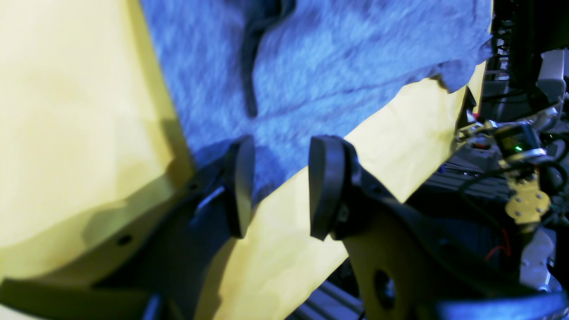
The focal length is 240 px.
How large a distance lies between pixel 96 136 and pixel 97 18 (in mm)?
37

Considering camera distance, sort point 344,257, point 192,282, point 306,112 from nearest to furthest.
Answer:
1. point 192,282
2. point 306,112
3. point 344,257

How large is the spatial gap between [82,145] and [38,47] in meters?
0.030

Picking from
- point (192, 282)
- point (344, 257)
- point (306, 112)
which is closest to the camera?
point (192, 282)

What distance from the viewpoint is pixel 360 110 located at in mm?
194

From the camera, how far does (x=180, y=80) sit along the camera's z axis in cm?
9.4

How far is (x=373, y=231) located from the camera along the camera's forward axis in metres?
0.078

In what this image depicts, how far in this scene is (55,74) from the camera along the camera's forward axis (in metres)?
0.071

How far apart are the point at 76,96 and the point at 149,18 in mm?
36

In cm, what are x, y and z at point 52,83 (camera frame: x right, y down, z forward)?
(-7.0, -2.4, 7.0)

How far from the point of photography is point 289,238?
0.555 ft

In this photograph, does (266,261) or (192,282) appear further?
(266,261)

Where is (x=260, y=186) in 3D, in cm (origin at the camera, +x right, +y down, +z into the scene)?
(-1.6, 1.4, 13.5)

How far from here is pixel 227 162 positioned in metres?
0.090

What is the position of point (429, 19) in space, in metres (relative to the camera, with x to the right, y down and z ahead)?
(0.150, -0.153, 0.255)

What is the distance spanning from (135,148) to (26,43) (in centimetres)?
4.1

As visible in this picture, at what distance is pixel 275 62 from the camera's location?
0.124 meters

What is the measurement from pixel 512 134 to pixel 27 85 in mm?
554

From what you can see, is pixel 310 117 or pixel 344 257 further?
pixel 344 257

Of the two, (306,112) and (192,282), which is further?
(306,112)

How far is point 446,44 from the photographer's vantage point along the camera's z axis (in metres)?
0.298

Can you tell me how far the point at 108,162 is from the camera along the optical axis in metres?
0.085

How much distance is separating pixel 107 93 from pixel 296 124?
9.1 centimetres
